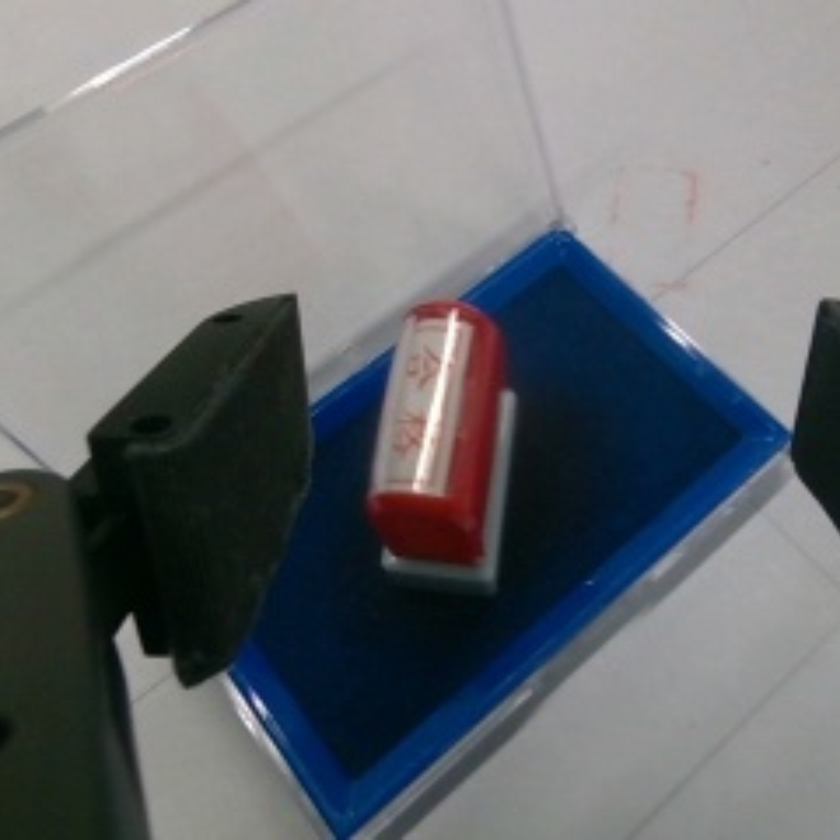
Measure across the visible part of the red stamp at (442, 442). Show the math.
True size: about 5.9 cm
Edges: (428, 583), (458, 302)
Size in the image = sqrt((458 - 428)^2 + (583 - 302)^2) = 283 px
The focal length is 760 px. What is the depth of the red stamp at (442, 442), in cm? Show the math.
Distance from the camera = focal length * true size / size in the image = 760 * 5.9 / 283 = 15.8 cm
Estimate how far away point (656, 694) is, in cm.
17.3
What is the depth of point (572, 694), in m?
0.174
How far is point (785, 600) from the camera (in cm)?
18.1
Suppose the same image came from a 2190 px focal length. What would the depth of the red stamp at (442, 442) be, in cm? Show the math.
Distance from the camera = focal length * true size / size in the image = 2190 * 5.9 / 283 = 45.7 cm
